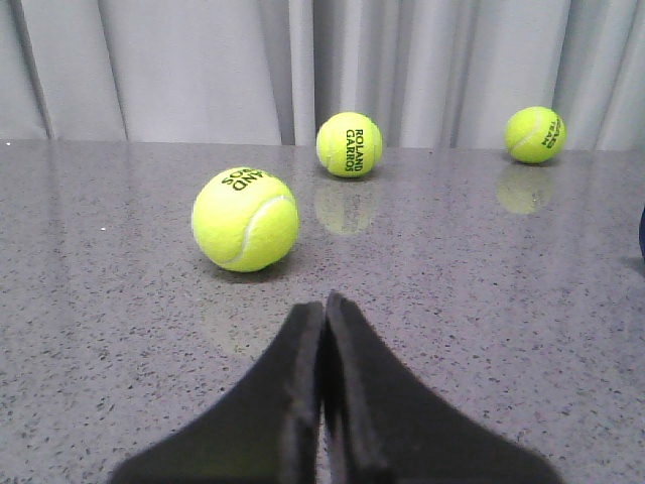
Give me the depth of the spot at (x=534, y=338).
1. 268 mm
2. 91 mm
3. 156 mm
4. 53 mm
1. 268 mm
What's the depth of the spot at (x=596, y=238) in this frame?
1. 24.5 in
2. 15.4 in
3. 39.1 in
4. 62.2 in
2. 15.4 in
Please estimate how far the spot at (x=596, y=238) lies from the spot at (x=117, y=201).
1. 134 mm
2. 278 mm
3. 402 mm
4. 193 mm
3. 402 mm
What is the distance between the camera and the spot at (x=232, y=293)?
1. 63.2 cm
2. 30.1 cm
2. 30.1 cm
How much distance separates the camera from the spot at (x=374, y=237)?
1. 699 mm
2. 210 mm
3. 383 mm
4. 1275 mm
3. 383 mm
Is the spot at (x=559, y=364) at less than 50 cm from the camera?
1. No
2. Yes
2. Yes
